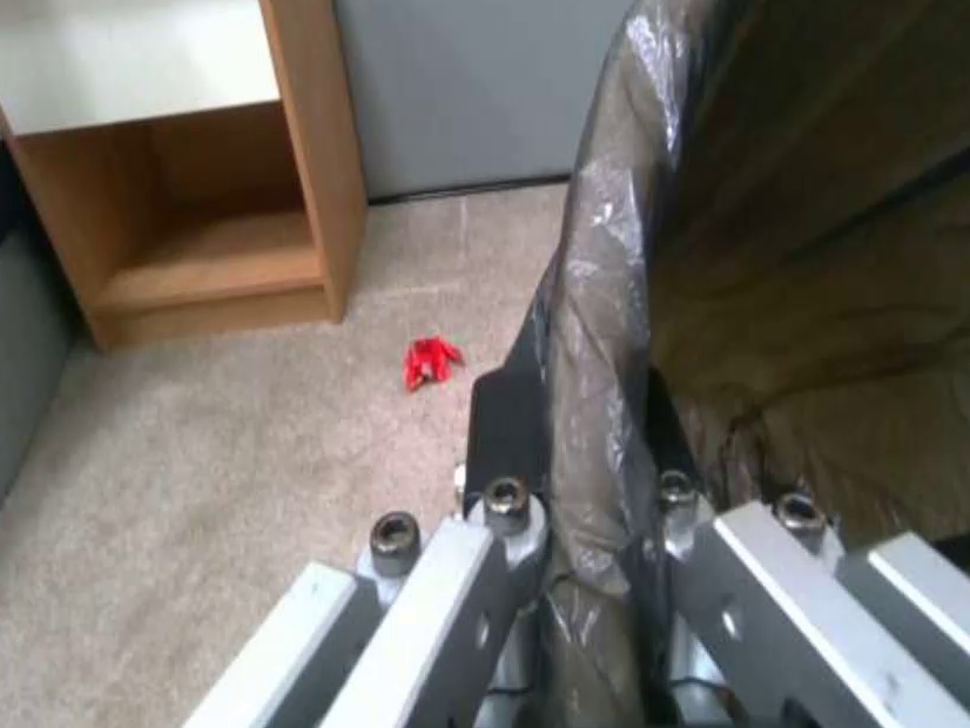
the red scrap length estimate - 3.3in
